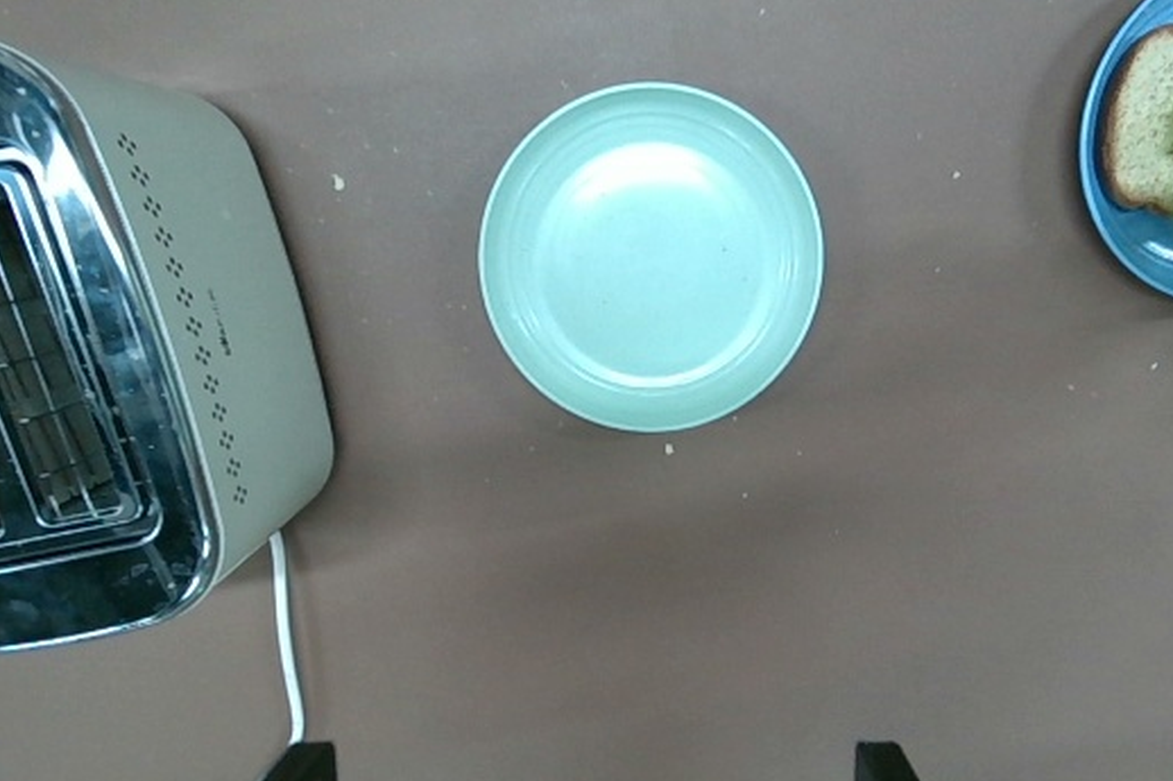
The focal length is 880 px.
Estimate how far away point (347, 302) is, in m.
0.53
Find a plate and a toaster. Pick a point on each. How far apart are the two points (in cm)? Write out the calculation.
Plate: at (651, 225), depth ≈ 51.7 cm
Toaster: at (116, 318), depth ≈ 34.9 cm
Offset across the image ≈ 22.6 cm
Depth offset = 51.7 − 34.9 = 16.8 cm
Total distance = √(offset across the image² + depth offset²) = √(22.6² + 16.8²) = 28.2 cm
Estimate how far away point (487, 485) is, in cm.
55.9
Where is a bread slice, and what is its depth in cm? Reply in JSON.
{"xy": [1142, 164], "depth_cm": 50.1}
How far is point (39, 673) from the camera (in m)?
0.58
